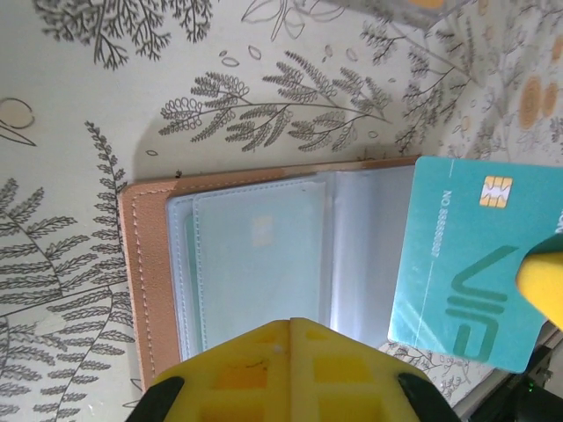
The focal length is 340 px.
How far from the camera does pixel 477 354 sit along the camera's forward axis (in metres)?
0.136

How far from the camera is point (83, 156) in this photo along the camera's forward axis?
0.093m

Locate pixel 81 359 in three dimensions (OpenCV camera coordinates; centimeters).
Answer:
(-6.2, 4.5, 10.4)

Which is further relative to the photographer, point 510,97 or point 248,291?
point 510,97

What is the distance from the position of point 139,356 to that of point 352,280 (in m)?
0.092

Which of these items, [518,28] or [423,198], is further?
[518,28]

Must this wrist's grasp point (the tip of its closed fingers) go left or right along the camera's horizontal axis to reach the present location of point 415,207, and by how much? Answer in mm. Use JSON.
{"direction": "right", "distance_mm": 50}

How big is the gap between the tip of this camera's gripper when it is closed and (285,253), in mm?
45

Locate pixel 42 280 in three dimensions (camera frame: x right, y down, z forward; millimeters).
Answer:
(-67, 19, 94)

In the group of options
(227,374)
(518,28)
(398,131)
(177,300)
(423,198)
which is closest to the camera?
(227,374)

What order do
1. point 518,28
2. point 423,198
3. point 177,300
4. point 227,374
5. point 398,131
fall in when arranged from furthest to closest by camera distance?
point 518,28 → point 398,131 → point 423,198 → point 177,300 → point 227,374

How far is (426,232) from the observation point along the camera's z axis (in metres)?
0.135

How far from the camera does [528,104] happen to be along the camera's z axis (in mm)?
260

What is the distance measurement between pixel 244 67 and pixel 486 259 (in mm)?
112

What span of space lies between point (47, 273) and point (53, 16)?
6.7cm

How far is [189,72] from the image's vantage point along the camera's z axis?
0.106 metres

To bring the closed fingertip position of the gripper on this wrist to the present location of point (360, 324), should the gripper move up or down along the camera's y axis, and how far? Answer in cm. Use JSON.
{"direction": "down", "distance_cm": 2.2}

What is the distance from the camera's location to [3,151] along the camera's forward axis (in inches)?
3.27

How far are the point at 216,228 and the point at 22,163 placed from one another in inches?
2.18

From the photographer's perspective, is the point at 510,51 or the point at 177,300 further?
the point at 510,51

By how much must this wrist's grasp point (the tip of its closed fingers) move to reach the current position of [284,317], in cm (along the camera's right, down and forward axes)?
(-0.2, 1.0, 4.8)

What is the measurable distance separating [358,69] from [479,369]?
0.312 m

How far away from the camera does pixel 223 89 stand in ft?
0.371

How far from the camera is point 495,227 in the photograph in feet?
0.407

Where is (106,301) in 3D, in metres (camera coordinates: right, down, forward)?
(-0.055, 0.028, 0.105)

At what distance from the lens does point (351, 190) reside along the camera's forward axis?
0.483ft

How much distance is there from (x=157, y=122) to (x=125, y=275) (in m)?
0.049
